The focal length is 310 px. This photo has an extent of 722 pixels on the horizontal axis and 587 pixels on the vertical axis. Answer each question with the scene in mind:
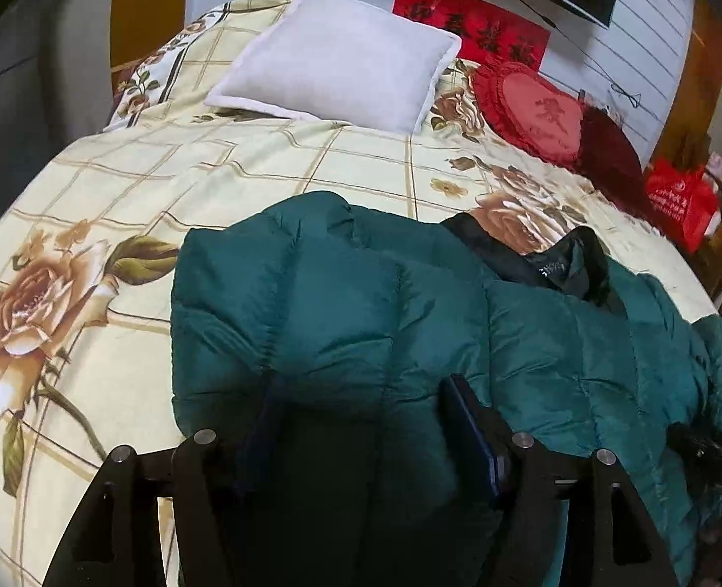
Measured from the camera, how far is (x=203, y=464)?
61mm

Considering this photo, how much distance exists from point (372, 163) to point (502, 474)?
13.60 inches

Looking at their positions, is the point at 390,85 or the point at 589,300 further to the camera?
the point at 390,85

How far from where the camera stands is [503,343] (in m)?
0.11

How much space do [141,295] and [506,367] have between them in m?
0.21

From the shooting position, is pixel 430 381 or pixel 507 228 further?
pixel 507 228

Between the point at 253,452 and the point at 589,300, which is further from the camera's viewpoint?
the point at 589,300

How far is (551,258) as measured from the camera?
8.45 inches

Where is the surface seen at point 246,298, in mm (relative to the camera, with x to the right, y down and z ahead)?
(-43, 2, 110)

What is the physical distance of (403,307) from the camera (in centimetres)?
11.7

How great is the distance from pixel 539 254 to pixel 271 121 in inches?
16.35

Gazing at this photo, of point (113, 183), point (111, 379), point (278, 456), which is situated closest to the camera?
point (278, 456)

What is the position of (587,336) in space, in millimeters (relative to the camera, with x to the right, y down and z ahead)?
(114, 20, 123)

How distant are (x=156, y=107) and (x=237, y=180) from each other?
17.54 inches

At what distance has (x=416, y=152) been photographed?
397 millimetres

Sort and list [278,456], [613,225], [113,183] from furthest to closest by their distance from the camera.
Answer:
[613,225]
[113,183]
[278,456]

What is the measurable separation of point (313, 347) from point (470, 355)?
5.8cm

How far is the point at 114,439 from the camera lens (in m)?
0.10

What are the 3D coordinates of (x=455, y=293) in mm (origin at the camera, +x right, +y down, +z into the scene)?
(40, 0, 125)

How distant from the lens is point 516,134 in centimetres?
70.1

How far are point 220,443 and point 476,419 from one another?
74mm

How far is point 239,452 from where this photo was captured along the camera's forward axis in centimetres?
6.8

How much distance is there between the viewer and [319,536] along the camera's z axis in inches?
2.66
